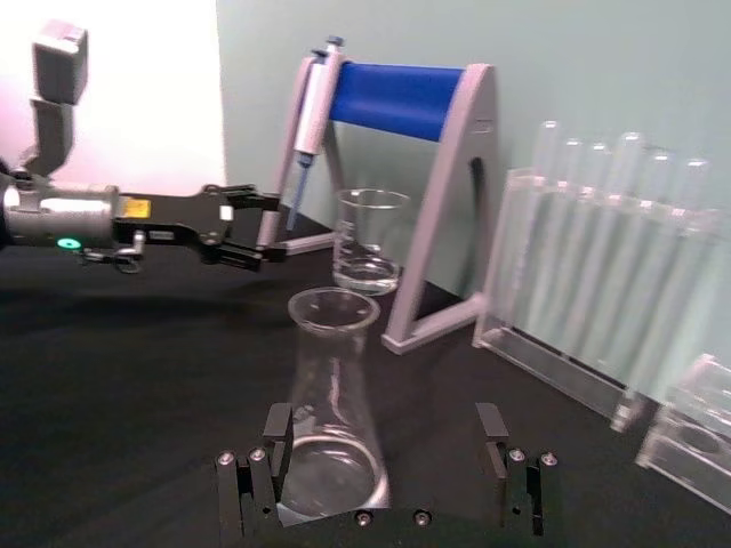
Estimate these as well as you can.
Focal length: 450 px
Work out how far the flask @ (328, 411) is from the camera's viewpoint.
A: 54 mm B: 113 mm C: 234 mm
C
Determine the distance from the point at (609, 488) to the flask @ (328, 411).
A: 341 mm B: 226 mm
B
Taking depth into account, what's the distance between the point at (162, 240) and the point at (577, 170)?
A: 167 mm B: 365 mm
B
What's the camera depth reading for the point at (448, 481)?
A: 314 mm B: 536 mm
A
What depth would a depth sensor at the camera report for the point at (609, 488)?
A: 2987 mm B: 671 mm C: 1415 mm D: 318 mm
D
